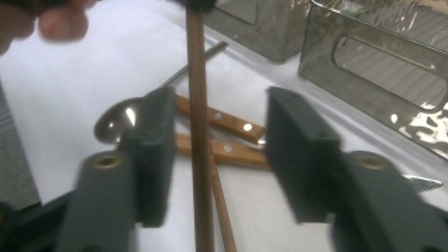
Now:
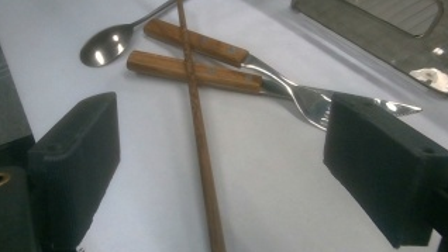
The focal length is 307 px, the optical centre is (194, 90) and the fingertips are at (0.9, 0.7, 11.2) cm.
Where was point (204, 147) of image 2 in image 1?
[230, 235]
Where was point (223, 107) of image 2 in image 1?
[242, 187]
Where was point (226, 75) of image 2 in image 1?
[244, 153]
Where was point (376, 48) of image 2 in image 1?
[388, 119]
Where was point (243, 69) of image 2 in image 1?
[260, 146]
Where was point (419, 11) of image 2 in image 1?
[427, 85]
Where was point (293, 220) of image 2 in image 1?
out of view
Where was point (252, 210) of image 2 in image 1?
out of view
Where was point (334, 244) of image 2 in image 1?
out of view
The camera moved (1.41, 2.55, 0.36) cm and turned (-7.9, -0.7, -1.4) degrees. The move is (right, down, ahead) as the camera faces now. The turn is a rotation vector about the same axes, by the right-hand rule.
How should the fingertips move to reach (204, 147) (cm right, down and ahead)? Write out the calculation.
In image 1: (230, 235)
Lens distortion: small
Corrected for the turn = (230, 235) rotated by (7.9, 0.7, 1.4) degrees = (229, 187)
Disparity in y = 187 - 147 = 40 px
Pixels from centre = 187 - 90 = 97 px
Depth = (focal length * move down - pixels from centre * move ahead) / disparity = (307 * 2.55 - 97 * 0.36) / 40 = (782.85 - 34.92) / 40 = 747.93 / 40 = 18.7 cm
Right of the camera = (x - centre x) * depth / focal length = (204 - 194) * 18.7 / 307 = 0.6 cm
Down from the camera = (y - centre y) * depth / focal length = (147 - 90) * 18.7 / 307 = 3.5 cm
From the fingertips = (right, down, depth) - fingertips = (0.6, 3.5, 18.7) - (0.9, 0.7, 11.2) = (-0.3, 2.8, 7.5) cm
Is that point where the fingertips would close? no
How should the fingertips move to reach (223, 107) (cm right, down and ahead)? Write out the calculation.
In image 1: (242, 187)
Lens distortion: small
Corrected for the turn = (242, 187) rotated by (7.9, 0.7, 1.4) degrees = (242, 143)
Disparity in y = 143 - 107 = 36 px
Pixels from centre = 143 - 90 = 53 px
Depth = (focal length * move down - pixels from centre * move ahead) / disparity = (307 * 2.55 - 53 * 0.36) / 36 = (782.85 - 19.08) / 36 = 763.77 / 36 = 21.2 cm
Right of the camera = (x - centre x) * depth / focal length = (223 - 194) * 21.2 / 307 = 2.0 cm
Down from the camera = (y - centre y) * depth / focal length = (107 - 90) * 21.2 / 307 = 1.2 cm
From the fingertips = (right, down, depth) - fingertips = (2.0, 1.2, 21.2) - (0.9, 0.7, 11.2) = (1.1, 0.5, 10.0) cm
Is that point where the fingertips would close? no
